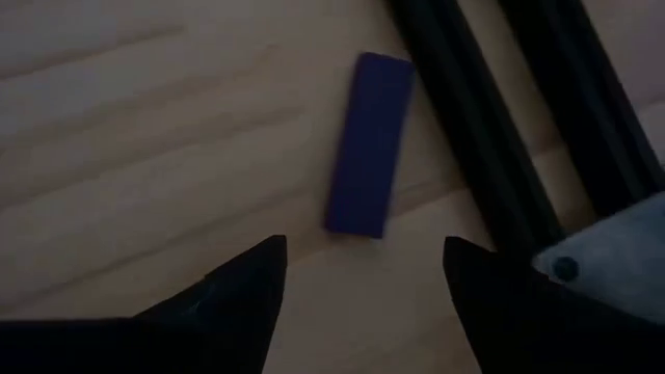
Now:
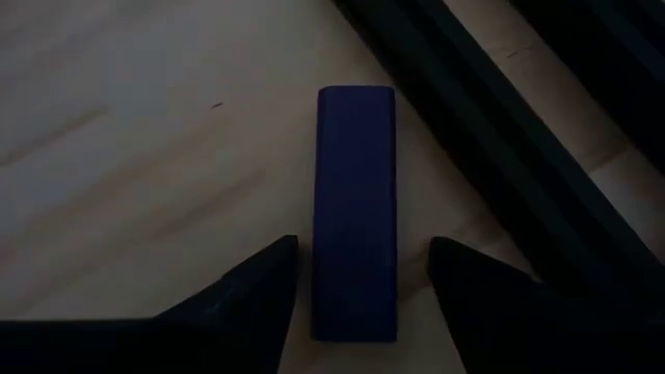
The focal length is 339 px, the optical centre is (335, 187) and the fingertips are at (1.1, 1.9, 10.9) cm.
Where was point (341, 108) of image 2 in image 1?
[373, 74]
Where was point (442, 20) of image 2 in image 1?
[458, 22]
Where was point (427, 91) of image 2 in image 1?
[437, 73]
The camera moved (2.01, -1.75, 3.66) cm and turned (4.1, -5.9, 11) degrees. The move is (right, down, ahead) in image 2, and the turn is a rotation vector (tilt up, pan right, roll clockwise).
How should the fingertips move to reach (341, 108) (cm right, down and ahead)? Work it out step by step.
In image 1: (373, 74)
Lens distortion: small
With the camera's turn undone = (373, 74) rotated by (-4.1, 5.9, -11) degrees = (387, 91)
Shift in x = 387 − 341 = 46 px
Pixels from centre = 387 − 335 = 52 px
Depth = (focal length × move right − pixels from centre × move ahead) ÷ shift = (339 × 2.01 − 52 × 3.66) ÷ 46 = (681.39 − 190.32) ÷ 46 = 491.07 ÷ 46 = 10.7 cm
Right of the camera = (x − centre x) × depth ÷ focal length = (341 − 335) × 10.7 ÷ 339 = 0.2 cm
Down from the camera = (y − centre y) × depth ÷ focal length = (108 − 187) × 10.7 ÷ 339 = -2.5 cm
Offset = (right, down, depth) − fingertips = (0.2, -2.5, 10.7) − (1.1, 1.9, 10.9) = (-0.9, -4.4, -0.2) cm
Is that point where the fingertips would close? no
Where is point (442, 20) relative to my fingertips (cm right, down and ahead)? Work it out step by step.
In image 1: (458, 22)
Lens distortion: small
With the camera's turn undone = (458, 22) rotated by (-4.1, 5.9, -11) degrees = (462, 22)
Shift in x = 462 − 442 = 20 px
Pixels from centre = 462 − 335 = 127 px
Depth = (focal length × move right − pixels from centre × move ahead) ÷ shift = (339 × 2.01 − 127 × 3.66) ÷ 20 = (681.39 − 464.82) ÷ 20 = 216.57 ÷ 20 = 10.8 cm
Right of the camera = (x − centre x) × depth ÷ focal length = (442 − 335) × 10.8 ÷ 339 = 3.4 cm
Down from the camera = (y − centre y) × depth ÷ focal length = (20 − 187) × 10.8 ÷ 339 = -5.3 cm
Offset = (right, down, depth) − fingertips = (3.4, -5.3, 10.8) − (1.1, 1.9, 10.9) = (2.3, -7.2, -0.1) cm
Is that point where the fingertips would close? no
